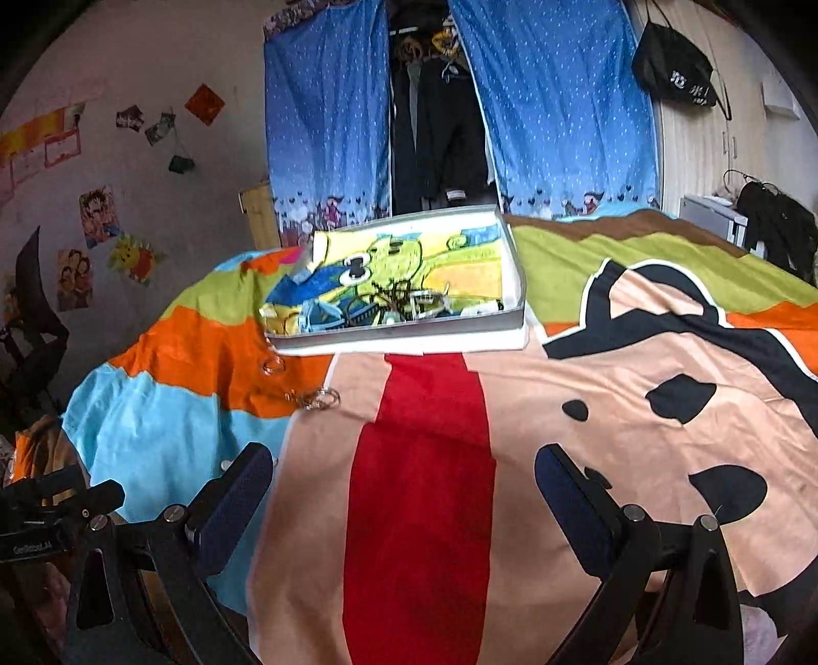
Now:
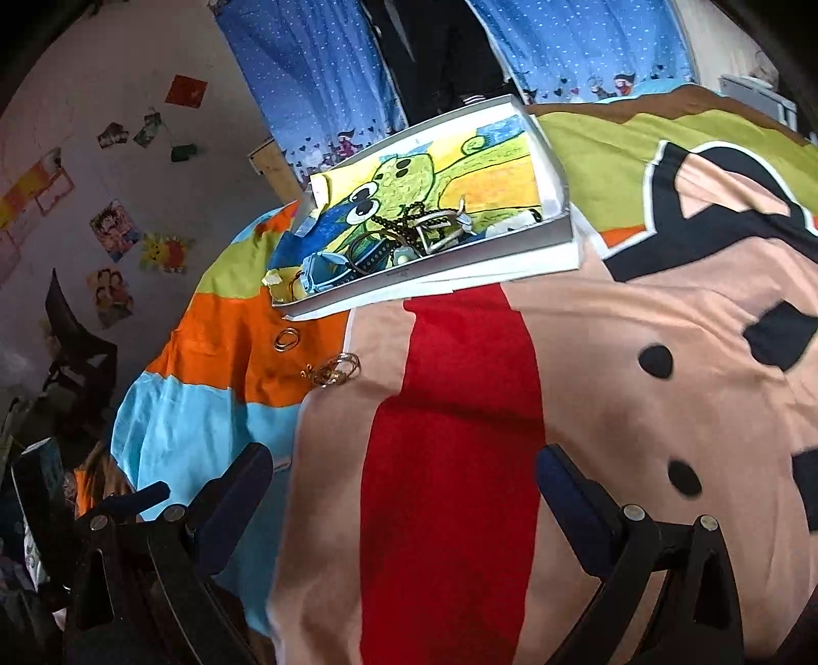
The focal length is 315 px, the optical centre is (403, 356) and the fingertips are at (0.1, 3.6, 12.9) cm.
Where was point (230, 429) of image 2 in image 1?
[215, 429]
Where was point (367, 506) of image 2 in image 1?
[352, 500]
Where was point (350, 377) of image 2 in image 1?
[330, 406]
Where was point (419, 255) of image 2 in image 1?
[404, 320]
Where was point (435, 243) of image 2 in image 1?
[420, 314]
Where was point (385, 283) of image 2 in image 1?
[370, 336]
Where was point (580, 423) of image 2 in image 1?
[518, 451]
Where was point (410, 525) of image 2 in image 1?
[389, 515]
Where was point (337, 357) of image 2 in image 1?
[319, 389]
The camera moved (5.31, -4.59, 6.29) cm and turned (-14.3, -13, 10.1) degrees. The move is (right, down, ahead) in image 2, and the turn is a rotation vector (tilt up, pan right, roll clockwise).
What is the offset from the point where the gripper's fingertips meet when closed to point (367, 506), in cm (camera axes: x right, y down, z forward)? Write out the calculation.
Same point in image 1: (352, 500)
Lens distortion: small
With the camera's turn undone = (352, 500) rotated by (14.3, 13, -10.1) degrees = (442, 413)
Parallax in y = 413 - 506 = -93 px
Pixels from centre = 413 - 356 = 57 px
Depth = (focal length · move down - pixels from centre · move ahead) / parallax = (315 · (-4.59) - 57 · 6.29) / (-93) = (-1445.85 - 358.53) / (-93) = -1804.38 / (-93) = 19.4 cm
Right of the camera ≈ -2.4 cm
Down from the camera ≈ 10.0 cm
From the fingertips = (right, down, depth) - fingertips = (-2.4, 10.0, 19.4) - (0.1, 3.6, 12.9) = (-2.5, 6.4, 6.5) cm
Is that point where the fingertips would close? no
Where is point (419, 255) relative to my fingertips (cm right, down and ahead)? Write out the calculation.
Same point in image 1: (404, 320)
Lens distortion: small
With the camera's turn undone = (404, 320) rotated by (14.3, 13, -10.1) degrees = (465, 228)
Parallax in x = 465 - 419 = 46 px
Pixels from centre = 465 - 403 = 62 px
Depth = (focal length · move right - pixels from centre · move ahead) / parallax = (315 · 5.31 - 62 · 6.29) / 46 = (1672.65 - 389.98) / 46 = 1282.67 / 46 = 27.9 cm
Right of the camera ≈ 1.5 cm
Down from the camera ≈ -9.2 cm
From the fingertips = (right, down, depth) - fingertips = (1.5, -9.2, 27.9) - (0.1, 3.6, 12.9) = (1.4, -12.8, 15.0) cm
Is that point where the fingertips would close? no
